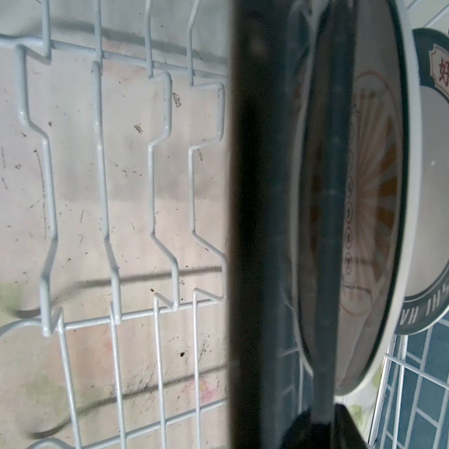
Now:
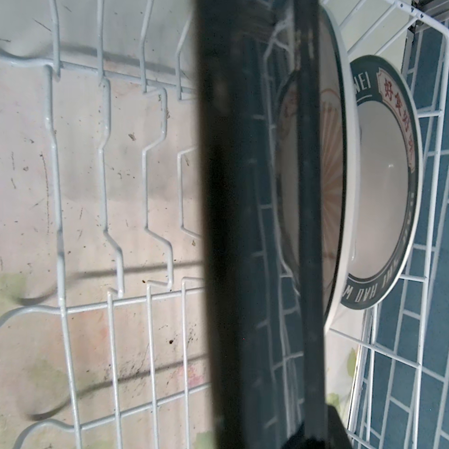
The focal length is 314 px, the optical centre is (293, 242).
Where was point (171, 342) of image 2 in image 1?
[183, 354]
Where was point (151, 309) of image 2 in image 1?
[160, 322]
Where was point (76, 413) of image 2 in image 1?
[77, 433]
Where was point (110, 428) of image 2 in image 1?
[117, 446]
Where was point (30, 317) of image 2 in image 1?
[28, 331]
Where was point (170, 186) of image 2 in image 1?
[181, 185]
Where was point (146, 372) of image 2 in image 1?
[155, 388]
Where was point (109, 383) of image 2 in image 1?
[114, 400]
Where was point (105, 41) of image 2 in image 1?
[104, 16]
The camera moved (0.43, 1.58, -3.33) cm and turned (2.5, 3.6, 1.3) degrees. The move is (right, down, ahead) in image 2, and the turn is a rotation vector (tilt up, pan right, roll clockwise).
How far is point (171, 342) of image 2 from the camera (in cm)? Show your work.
In image 1: (183, 354)
Lens distortion: small, but non-square pixels can throw off triangulation
Depth by eye ~ 27.6 cm
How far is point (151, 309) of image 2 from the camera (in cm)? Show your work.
In image 1: (160, 322)
Lens distortion: small, but non-square pixels can throw off triangulation
Depth by eye ~ 26.3 cm
